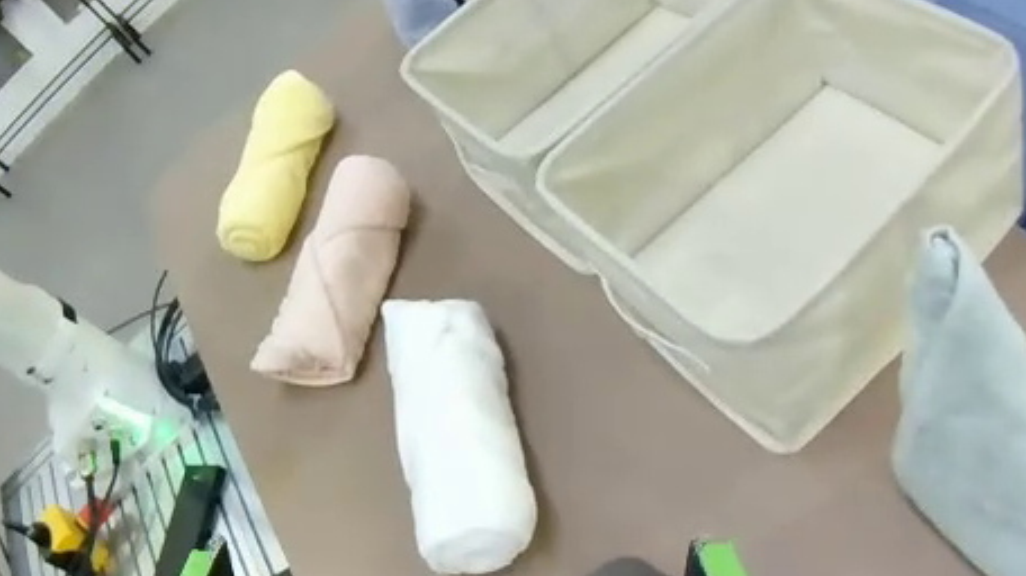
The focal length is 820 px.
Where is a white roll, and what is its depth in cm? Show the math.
Position in the image: (457, 442)
Edges: (399, 444), (514, 421)
Size in pixels = √((514 - 399)² + (444 - 421)²) = 117 px
True size ≈ 8.3 cm
Distance from the camera = focal length · true size / size in pixels = 820 · 8.3 / 117 = 58.2 cm
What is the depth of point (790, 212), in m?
0.588
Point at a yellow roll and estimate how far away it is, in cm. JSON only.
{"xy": [293, 120], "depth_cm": 89.3}
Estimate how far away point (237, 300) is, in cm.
87.4
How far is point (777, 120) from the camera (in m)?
0.625
